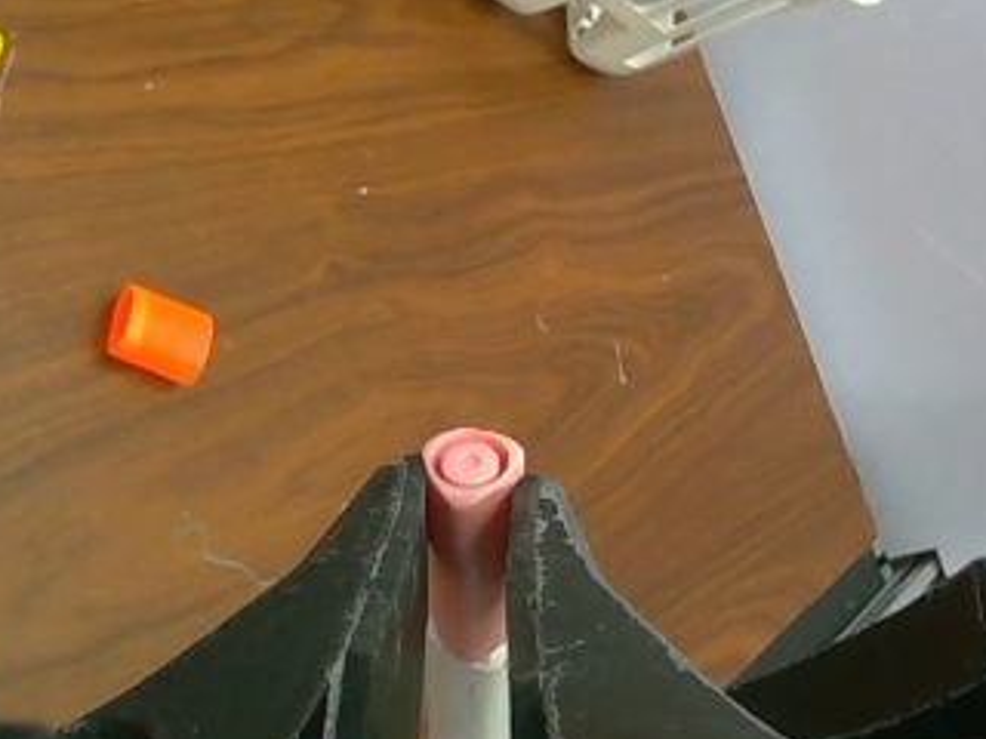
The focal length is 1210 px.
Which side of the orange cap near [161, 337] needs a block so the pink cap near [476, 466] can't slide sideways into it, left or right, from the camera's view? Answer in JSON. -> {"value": "right"}
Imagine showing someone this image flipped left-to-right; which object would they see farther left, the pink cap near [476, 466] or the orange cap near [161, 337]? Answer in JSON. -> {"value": "the pink cap"}
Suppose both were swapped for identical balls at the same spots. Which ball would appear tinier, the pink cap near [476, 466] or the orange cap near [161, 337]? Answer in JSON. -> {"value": "the orange cap"}
